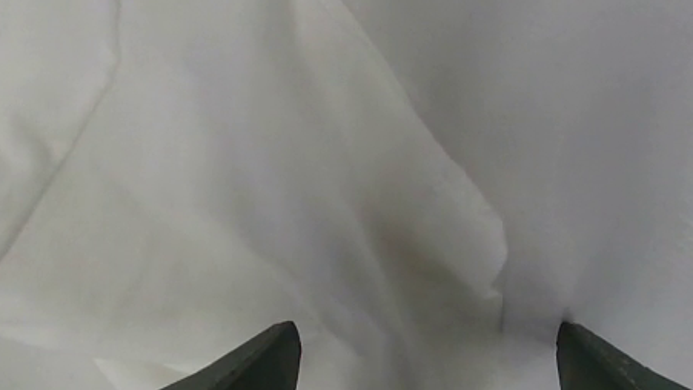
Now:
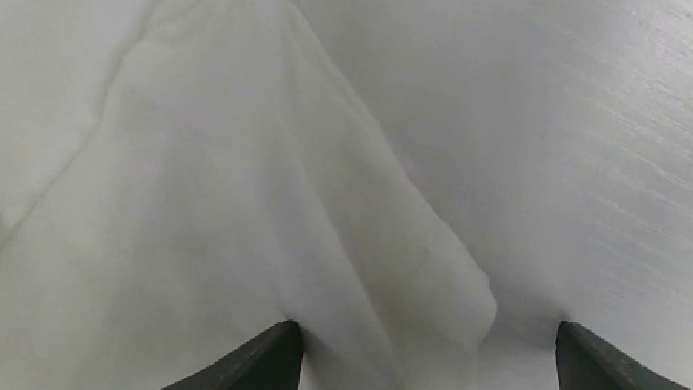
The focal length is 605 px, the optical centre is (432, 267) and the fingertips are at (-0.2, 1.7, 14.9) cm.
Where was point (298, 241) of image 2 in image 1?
[304, 181]
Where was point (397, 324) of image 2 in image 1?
[400, 266]
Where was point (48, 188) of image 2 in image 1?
[85, 123]
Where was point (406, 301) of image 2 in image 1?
[411, 242]
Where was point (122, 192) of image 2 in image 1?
[146, 129]
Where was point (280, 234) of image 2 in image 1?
[287, 173]
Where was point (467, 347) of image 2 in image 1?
[477, 289]
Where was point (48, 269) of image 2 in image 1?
[92, 199]
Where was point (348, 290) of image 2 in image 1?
[352, 232]
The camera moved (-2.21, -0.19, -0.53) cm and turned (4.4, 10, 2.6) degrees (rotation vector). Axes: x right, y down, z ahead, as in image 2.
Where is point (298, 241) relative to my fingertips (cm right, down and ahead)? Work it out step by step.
In image 1: (304, 181)
Lens distortion: small
Corrected for the turn = (304, 181) rotated by (-4.4, -10, -2.6) degrees = (187, 233)
Shift in x = 187 - 298 = -111 px
Pixels from centre = 187 - 432 = -245 px
Depth = (focal length * move right - pixels from centre * move ahead) / shift = (605 * (-2.21) - (-245) * (-0.53)) / (-111) = (-1337.05 - 129.85) / (-111) = -1466.9 / (-111) = 13.2 cm
Right of the camera = (x - centre x) * depth / focal length = (298 - 432) * 13.2 / 605 = -2.9 cm
Down from the camera = (y - centre y) * depth / focal length = (241 - 267) * 13.2 / 605 = -0.6 cm
Offset = (right, down, depth) - fingertips = (-2.9, -0.6, 13.2) - (-0.2, 1.7, 14.9) = (-2.7, -2.3, -1.7) cm
Would the fingertips close on that exact spot? no
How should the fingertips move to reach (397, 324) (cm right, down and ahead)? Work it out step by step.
In image 1: (400, 266)
Lens distortion: small
Corrected for the turn = (400, 266) rotated by (-4.4, -10, -2.6) degrees = (293, 317)
Shift in x = 293 - 397 = -104 px
Pixels from centre = 293 - 432 = -139 px
Depth = (focal length * move right - pixels from centre * move ahead) / shift = (605 * (-2.21) - (-139) * (-0.53)) / (-104) = (-1337.05 - 73.67) / (-104) = -1410.72 / (-104) = 13.6 cm
Right of the camera = (x - centre x) * depth / focal length = (397 - 432) * 13.6 / 605 = -0.8 cm
Down from the camera = (y - centre y) * depth / focal length = (324 - 267) * 13.6 / 605 = 1.3 cm
Offset = (right, down, depth) - fingertips = (-0.8, 1.3, 13.6) - (-0.2, 1.7, 14.9) = (-0.6, -0.4, -1.3) cm
Would the fingertips close on that exact spot? maybe
